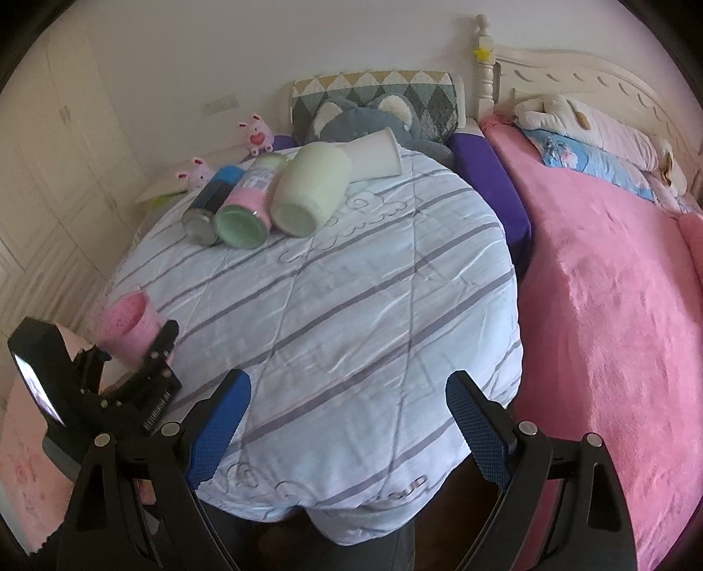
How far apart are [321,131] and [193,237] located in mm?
771

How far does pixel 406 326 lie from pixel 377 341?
2.6cm

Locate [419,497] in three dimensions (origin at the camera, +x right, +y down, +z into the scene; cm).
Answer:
(6.0, 16.4, 17.7)

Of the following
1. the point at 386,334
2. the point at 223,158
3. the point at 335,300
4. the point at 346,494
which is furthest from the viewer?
the point at 223,158

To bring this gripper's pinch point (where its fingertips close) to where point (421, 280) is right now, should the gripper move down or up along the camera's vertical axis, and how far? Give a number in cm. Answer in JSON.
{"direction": "up", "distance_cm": 5.5}

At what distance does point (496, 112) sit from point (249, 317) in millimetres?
1250

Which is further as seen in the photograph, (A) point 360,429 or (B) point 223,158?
(B) point 223,158

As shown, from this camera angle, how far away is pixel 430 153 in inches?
29.07

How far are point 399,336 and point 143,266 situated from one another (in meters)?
0.378

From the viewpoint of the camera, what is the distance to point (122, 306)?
19.1cm

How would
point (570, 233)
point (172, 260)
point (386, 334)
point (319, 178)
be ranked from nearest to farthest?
point (386, 334) < point (319, 178) < point (172, 260) < point (570, 233)

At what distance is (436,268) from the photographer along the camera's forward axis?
9.39 inches

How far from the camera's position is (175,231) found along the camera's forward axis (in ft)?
1.196

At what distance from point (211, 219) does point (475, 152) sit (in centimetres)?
76.5

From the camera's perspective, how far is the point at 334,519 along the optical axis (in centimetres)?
22.3

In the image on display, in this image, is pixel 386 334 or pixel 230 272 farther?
pixel 230 272

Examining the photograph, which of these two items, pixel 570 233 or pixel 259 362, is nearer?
pixel 259 362

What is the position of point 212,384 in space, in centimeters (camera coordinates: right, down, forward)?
(-11.3, 7.0, 20.0)

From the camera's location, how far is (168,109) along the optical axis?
3.511 feet

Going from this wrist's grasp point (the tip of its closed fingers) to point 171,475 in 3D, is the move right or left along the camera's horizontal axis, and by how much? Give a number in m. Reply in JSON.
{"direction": "left", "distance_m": 0.048}

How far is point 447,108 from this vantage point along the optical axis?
770mm

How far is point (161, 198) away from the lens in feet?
3.704

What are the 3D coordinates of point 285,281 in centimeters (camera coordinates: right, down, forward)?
(-6.0, -1.9, 25.8)

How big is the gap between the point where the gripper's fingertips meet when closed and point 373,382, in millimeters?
61

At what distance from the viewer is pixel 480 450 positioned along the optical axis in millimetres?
75

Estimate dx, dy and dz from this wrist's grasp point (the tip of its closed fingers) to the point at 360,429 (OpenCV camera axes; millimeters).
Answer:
(7, 48, 35)

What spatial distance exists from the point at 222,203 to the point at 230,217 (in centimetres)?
5.1
